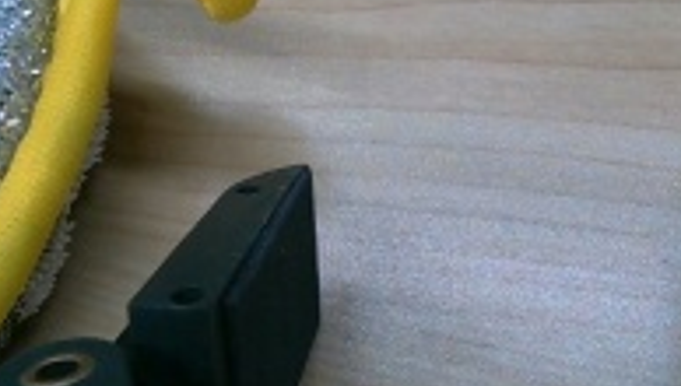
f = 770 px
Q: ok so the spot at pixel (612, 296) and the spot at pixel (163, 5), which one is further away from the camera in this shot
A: The spot at pixel (163, 5).
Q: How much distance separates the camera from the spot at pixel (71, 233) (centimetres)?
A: 12.6 cm.
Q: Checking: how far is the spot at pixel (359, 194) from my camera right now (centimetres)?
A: 12.2 cm.
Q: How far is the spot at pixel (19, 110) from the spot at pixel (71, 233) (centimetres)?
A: 3.2 cm.
